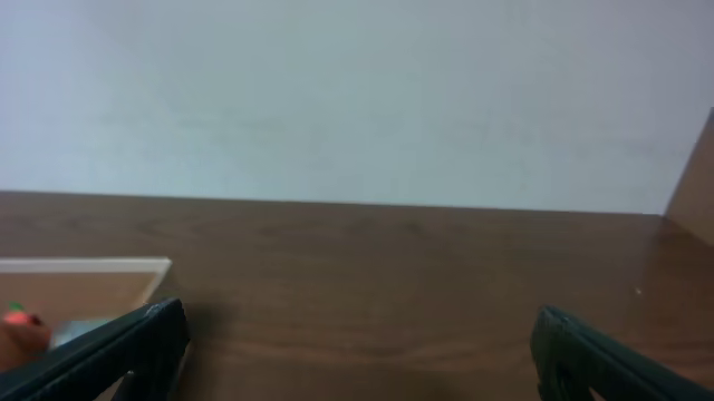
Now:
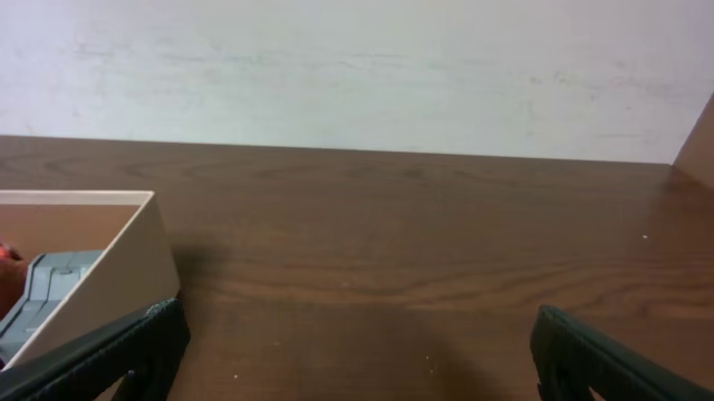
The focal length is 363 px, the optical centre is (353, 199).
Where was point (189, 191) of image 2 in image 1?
[198, 248]
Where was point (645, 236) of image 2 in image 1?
[639, 291]
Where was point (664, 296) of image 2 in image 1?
[660, 355]
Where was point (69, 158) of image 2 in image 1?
[86, 216]
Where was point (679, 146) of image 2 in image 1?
[668, 198]
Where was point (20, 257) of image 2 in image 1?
[43, 324]
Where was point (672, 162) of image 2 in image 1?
[662, 212]
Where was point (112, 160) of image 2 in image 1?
[126, 218]
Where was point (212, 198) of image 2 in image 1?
[221, 256]
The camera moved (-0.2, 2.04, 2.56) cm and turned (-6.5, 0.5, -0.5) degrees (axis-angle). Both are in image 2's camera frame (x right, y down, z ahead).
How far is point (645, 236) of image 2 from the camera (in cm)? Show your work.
Match in image 1: (639, 291)
Lens distortion: small
With the camera's turn undone = (639, 291) rotated by (6.5, -0.5, 0.5) degrees = (627, 250)
Disparity in x = 627 − 645 = -18 px
Pixels from centre = 627 − 353 = 274 px
Depth = (focal length × move right − pixels from centre × move ahead) / disparity = (363 × (-0.2) − 274 × 2.56) / (-18) = (-72.6 − 701.44) / (-18) = -774.04 / (-18) = 43.0 cm
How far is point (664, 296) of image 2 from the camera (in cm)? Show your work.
Match in image 1: (660, 355)
Lens distortion: small
With the camera's turn undone = (660, 355) rotated by (6.5, -0.5, 0.5) degrees = (641, 310)
Disparity in x = 641 − 664 = -23 px
Pixels from centre = 641 − 353 = 288 px
Depth = (focal length × move right − pixels from centre × move ahead) / disparity = (363 × (-0.2) − 288 × 2.56) / (-23) = (-72.6 − 737.28) / (-23) = -809.88 / (-23) = 35.2 cm
